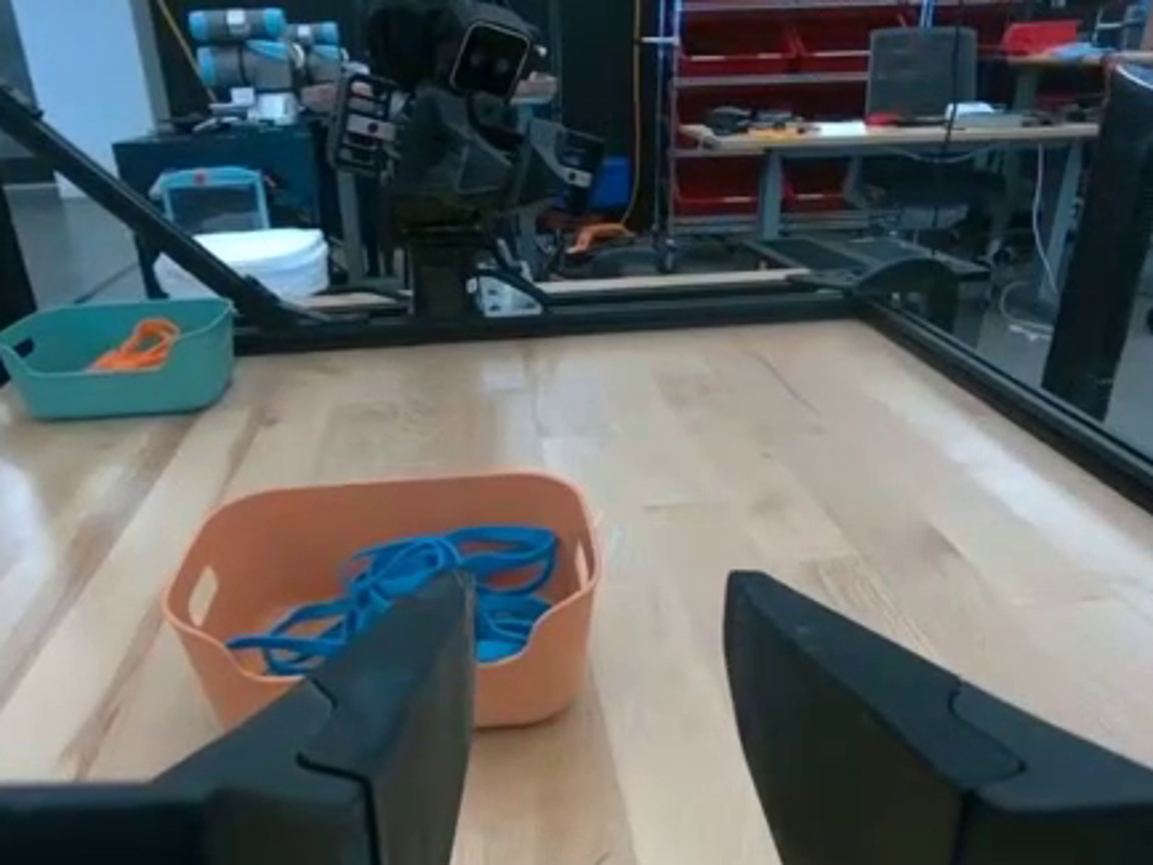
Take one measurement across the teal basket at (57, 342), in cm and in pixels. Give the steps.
Actual size ≈ 14.7 cm
Edge pixels: (7, 365), (231, 353)
Apparent size = √((231 - 7)² + (365 - 353)²) = 224 px
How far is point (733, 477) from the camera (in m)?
0.495
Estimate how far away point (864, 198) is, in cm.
340.9
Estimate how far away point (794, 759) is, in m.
0.086
